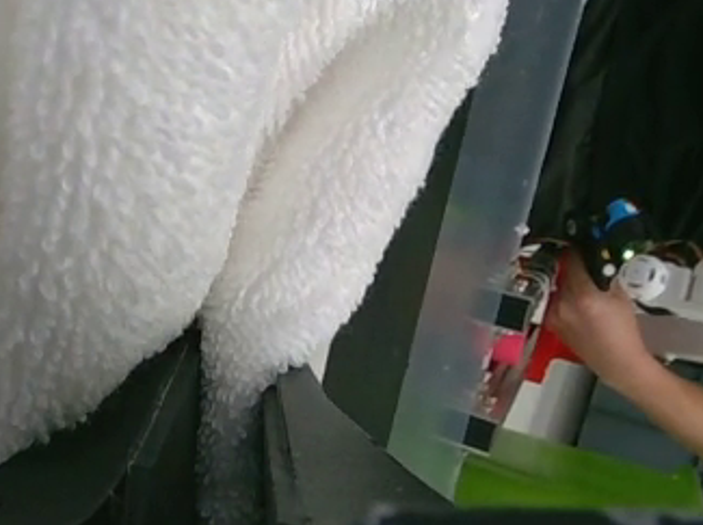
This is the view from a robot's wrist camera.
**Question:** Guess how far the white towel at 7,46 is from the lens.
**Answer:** 9.4 cm.

